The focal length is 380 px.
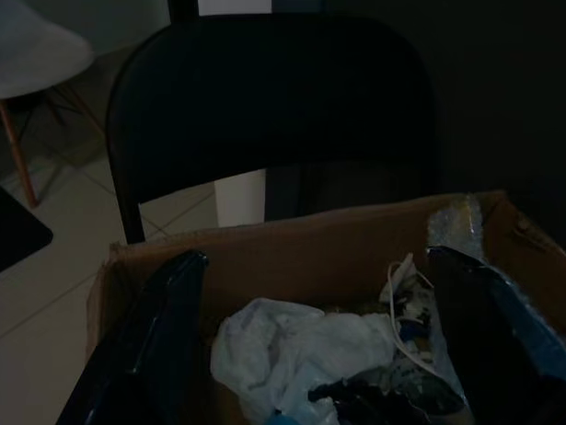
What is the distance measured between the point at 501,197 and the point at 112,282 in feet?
1.443

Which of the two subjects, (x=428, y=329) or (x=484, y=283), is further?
(x=428, y=329)

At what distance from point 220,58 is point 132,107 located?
112 mm

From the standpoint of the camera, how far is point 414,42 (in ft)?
1.667

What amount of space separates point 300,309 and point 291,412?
0.117 m

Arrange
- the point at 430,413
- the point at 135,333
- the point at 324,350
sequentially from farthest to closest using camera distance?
the point at 324,350, the point at 430,413, the point at 135,333

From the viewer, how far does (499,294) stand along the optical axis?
0.076 meters

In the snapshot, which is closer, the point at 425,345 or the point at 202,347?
the point at 425,345

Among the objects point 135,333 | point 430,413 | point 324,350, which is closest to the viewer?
point 135,333

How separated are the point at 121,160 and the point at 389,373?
0.352 metres

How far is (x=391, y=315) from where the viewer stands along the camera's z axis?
1.230 ft

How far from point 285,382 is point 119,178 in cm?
28.1

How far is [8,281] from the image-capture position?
3.353 feet

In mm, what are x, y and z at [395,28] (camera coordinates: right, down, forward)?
(153, -251, 514)

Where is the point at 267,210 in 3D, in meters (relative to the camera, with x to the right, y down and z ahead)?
(-0.034, -0.005, 0.832)

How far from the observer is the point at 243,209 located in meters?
0.854

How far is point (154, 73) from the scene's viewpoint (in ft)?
1.357

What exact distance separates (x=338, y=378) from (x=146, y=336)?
32.6 cm

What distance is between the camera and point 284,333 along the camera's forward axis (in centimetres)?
41.1

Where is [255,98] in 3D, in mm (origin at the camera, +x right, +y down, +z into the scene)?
(-33, -137, 458)

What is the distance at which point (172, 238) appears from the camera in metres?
0.382

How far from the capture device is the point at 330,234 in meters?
0.420

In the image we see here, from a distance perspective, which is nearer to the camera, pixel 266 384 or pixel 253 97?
pixel 266 384
